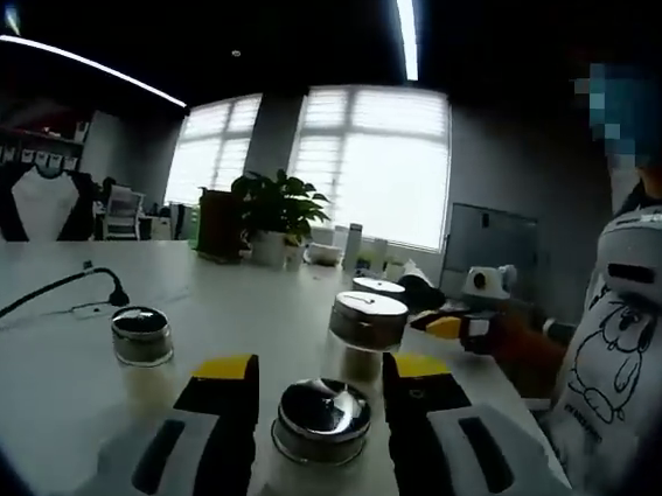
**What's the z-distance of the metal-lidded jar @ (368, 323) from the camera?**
14.9 cm.

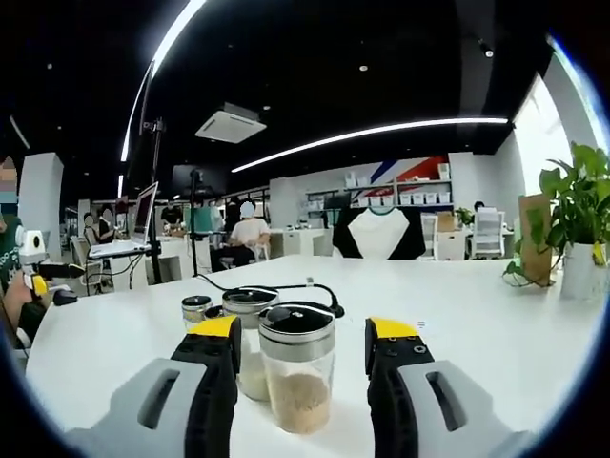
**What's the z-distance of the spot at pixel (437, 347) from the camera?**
20.5 cm.

